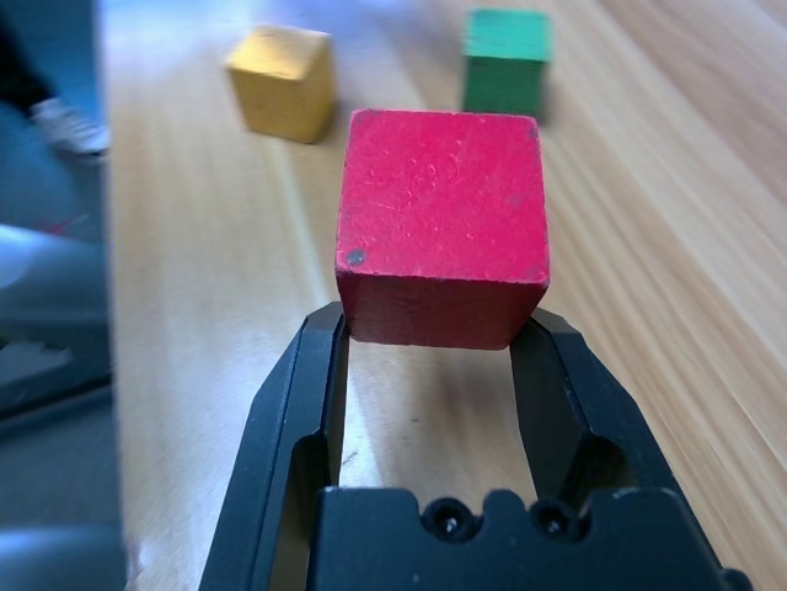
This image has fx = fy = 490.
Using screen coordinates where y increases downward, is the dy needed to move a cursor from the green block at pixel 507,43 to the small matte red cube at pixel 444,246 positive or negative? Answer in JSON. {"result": "positive"}
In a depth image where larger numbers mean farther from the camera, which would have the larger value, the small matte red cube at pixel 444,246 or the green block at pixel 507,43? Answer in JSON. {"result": "the green block"}
